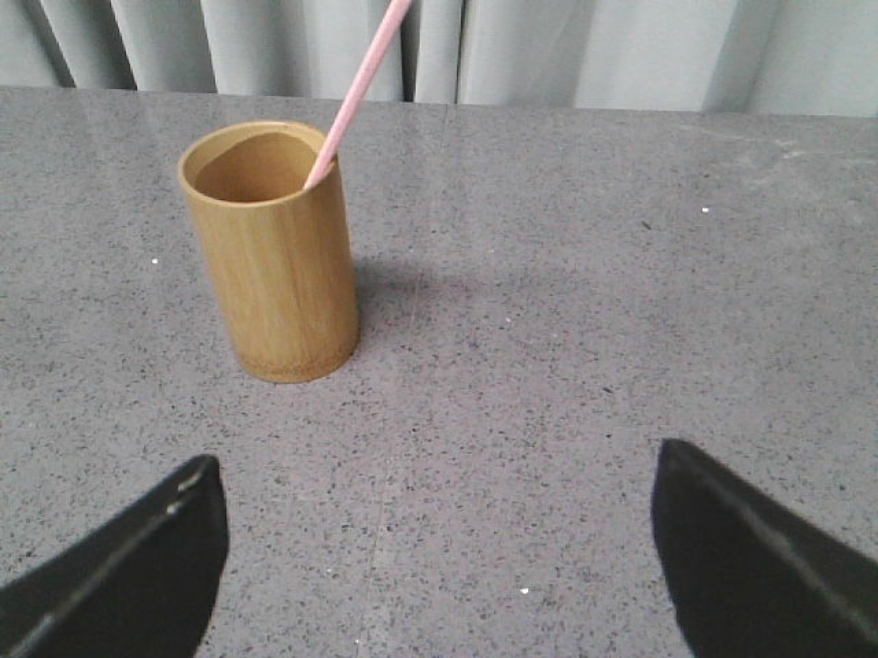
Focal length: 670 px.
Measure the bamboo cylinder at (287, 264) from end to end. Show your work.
Physical size ≈ 14.6 cm
Opposite edges: (243, 123), (322, 374)
Apparent size = √((322 - 243)² + (374 - 123)²) = 263 px
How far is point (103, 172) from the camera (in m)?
0.56
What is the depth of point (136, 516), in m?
0.09
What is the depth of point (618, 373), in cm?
40.4
